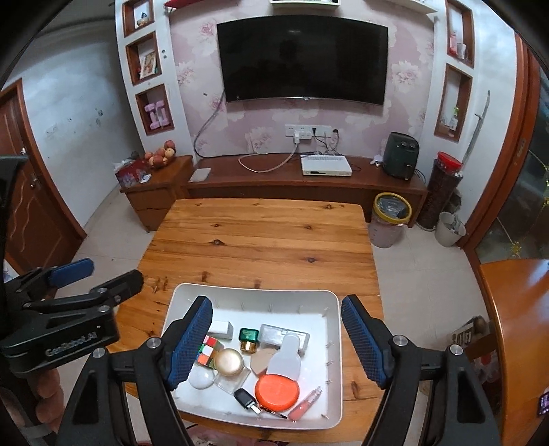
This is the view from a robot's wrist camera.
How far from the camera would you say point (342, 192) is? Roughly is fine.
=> 129 cm
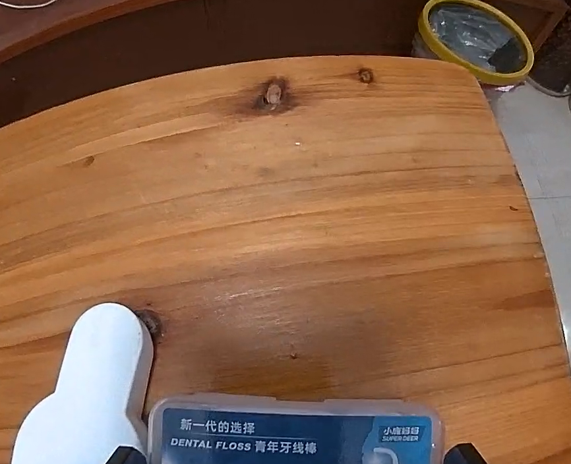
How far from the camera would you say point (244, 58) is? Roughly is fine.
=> 91 cm
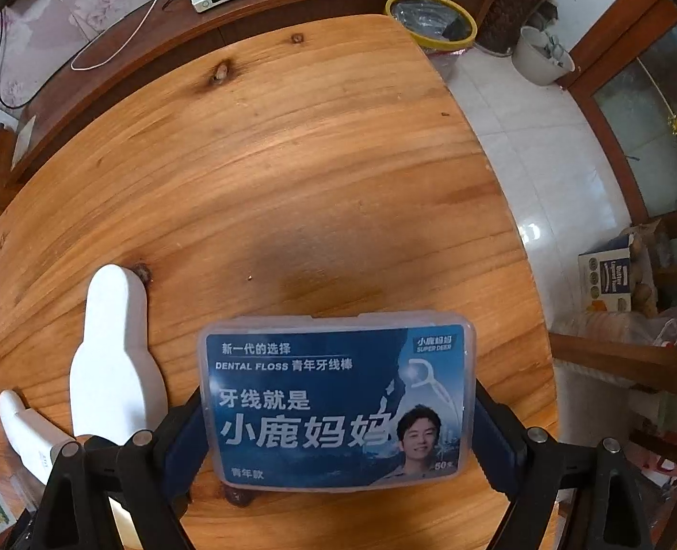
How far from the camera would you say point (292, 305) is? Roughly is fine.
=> 11 cm
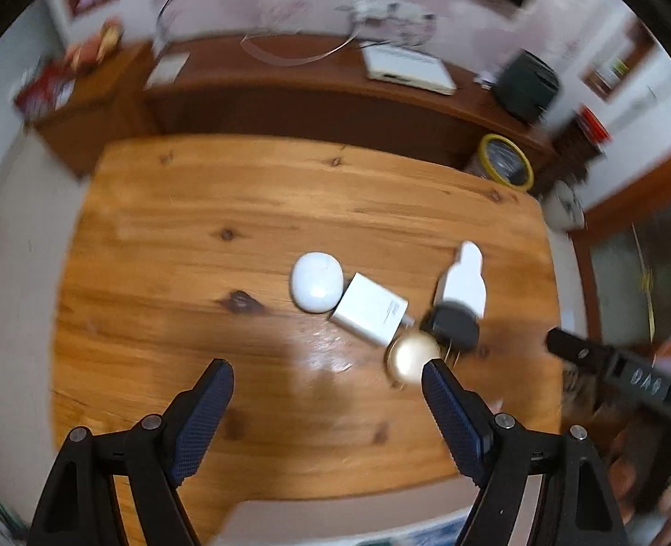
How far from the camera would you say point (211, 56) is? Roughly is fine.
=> 75 cm
